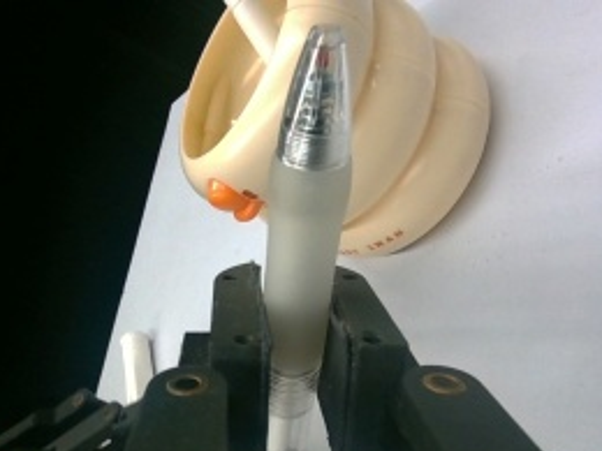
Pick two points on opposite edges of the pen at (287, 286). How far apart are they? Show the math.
True size ≈ 1.2 cm
Edges: (264, 283), (330, 293)
Apparent size = √((330 − 264)² + (293 − 283)²) = 67 px
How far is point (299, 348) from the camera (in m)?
0.09
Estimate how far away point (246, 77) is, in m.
0.24
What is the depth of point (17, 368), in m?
1.17
